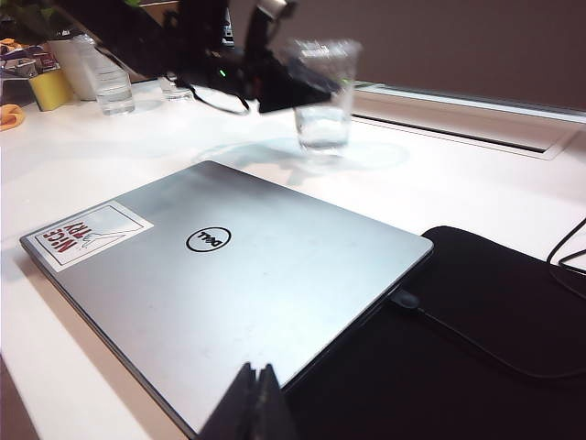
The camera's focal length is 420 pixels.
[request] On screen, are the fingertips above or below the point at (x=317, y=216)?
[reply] Below.
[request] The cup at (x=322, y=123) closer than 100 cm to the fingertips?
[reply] yes
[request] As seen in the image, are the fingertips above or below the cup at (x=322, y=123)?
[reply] Below.
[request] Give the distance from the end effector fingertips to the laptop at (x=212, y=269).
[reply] Approximately 24.7 cm.
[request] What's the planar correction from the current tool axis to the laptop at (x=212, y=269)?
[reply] Left: 6.4 cm and down: 12.9 cm.
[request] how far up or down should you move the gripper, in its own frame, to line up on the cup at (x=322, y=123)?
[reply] Down: 8.6 cm.
